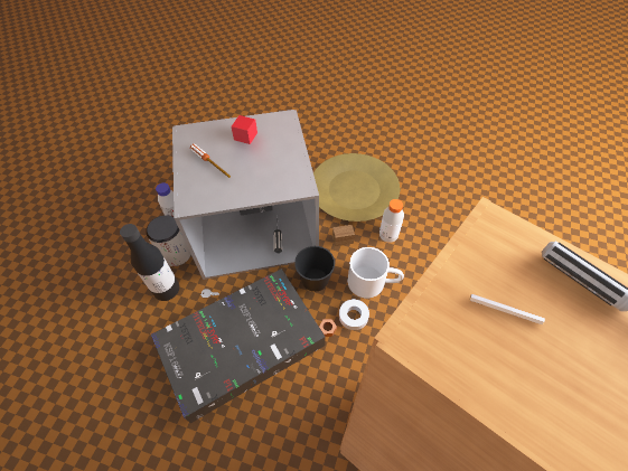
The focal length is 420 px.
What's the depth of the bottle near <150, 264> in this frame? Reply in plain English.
Around 0.821 m.
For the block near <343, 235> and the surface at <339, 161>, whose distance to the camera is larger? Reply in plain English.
The surface at <339, 161> is the farther one.
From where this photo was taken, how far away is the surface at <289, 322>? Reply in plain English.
That's 0.848 m.
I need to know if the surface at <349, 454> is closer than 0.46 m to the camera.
Nope.
